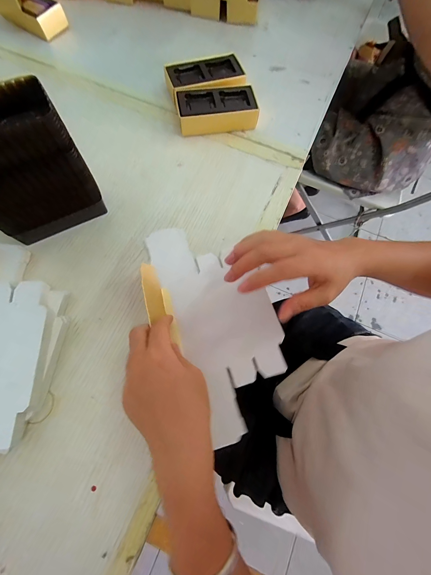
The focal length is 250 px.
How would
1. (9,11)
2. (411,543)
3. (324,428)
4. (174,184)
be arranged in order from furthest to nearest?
(9,11) → (174,184) → (324,428) → (411,543)

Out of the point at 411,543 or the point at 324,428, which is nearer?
the point at 411,543

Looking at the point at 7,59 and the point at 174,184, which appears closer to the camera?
the point at 174,184

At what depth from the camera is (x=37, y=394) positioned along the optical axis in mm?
240

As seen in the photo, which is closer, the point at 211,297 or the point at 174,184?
the point at 211,297

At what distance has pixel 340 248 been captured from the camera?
0.253m

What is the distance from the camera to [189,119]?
34.7cm

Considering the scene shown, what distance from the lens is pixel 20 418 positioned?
0.756 ft

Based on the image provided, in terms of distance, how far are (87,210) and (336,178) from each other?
684 millimetres

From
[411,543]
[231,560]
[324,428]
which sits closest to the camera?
[411,543]

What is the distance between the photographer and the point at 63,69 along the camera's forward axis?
41.9 cm

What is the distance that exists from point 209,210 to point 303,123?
0.714 ft

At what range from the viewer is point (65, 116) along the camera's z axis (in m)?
0.376

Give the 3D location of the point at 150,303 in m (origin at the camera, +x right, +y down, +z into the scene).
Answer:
(-0.070, 0.017, 0.268)

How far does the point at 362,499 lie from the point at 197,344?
18.6 cm

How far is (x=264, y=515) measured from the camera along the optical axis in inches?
18.92

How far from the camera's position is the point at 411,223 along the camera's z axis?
1261 mm

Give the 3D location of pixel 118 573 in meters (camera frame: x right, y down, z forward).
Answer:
(-0.085, 0.250, 0.216)

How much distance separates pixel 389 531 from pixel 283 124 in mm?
470

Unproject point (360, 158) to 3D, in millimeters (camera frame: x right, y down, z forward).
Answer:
(377, -335, 644)

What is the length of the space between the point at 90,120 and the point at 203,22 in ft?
0.983

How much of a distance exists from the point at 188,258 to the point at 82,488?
25.7 cm

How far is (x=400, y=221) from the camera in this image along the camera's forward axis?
126.8 cm
